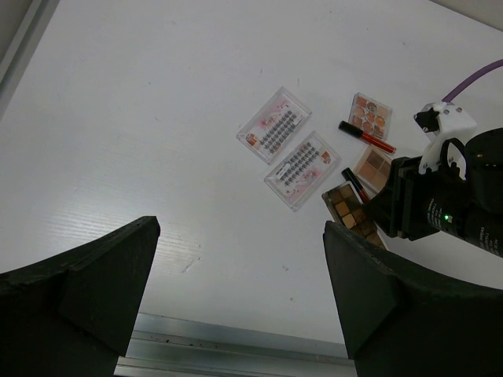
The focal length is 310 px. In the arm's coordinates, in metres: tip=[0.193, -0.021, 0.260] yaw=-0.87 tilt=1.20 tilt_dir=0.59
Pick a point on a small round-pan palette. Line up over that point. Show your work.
Small round-pan palette: pixel (369, 115)
Going straight down, the gripper lands at: (191, 263)
Error right in the image: about 0.279 m
Error up in the image: about 0.249 m
Image right, in the arm's axes = (cos(yaw), sin(yaw)) = (cos(-0.87), sin(-0.87)) = (0.645, -0.764)
Image up, in the arm's axes = (-sin(yaw), cos(yaw)) = (0.764, 0.645)
Move = error right * image right + error up * image up = 0.279 * (0.645, -0.764) + 0.249 * (0.764, 0.645) = (0.370, -0.053) m
New position = tip + move = (0.193, -0.021) + (0.370, -0.053) = (0.563, -0.074) m
Distance to move = sqrt(0.370^2 + (-0.053)^2) = 0.374 m
Lined up already (within 0.02 m)? 0.374 >= 0.02, so no
